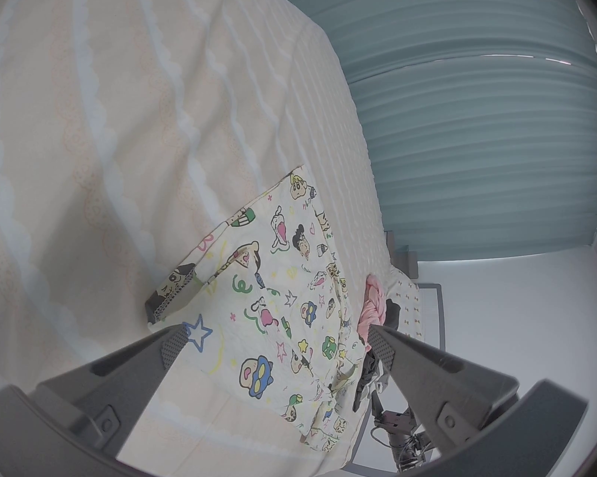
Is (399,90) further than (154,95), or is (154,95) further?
(399,90)

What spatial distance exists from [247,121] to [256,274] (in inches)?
7.32

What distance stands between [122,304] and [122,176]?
0.292ft

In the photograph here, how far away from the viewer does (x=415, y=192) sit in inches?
54.35

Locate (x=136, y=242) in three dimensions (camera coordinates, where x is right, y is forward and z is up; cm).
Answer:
(-11.3, 10.7, -0.4)

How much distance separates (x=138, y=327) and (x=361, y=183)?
2.738 feet

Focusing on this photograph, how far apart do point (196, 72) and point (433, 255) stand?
2210mm

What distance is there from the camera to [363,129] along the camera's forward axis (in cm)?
121.9

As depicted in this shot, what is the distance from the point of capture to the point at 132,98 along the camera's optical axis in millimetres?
94

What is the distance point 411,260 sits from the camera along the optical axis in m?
1.766

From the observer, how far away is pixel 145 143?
0.108 metres

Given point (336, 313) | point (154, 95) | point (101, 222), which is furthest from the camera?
point (336, 313)

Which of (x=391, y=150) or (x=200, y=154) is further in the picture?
(x=391, y=150)

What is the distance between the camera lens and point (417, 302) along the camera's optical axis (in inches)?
54.73

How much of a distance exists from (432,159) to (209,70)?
151.5 centimetres

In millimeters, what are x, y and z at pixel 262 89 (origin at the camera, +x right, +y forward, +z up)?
(-49, 238, 222)

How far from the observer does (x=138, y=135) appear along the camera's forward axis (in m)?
0.103

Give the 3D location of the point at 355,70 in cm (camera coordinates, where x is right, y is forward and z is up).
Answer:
(39.3, 96.6, 106.7)

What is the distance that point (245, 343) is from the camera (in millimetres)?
152

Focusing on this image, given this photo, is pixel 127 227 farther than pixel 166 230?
No

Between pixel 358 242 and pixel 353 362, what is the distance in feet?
1.237

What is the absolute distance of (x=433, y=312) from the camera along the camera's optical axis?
1.331 meters

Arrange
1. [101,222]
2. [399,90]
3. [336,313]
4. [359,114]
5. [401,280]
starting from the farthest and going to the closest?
[401,280] → [359,114] → [399,90] → [336,313] → [101,222]
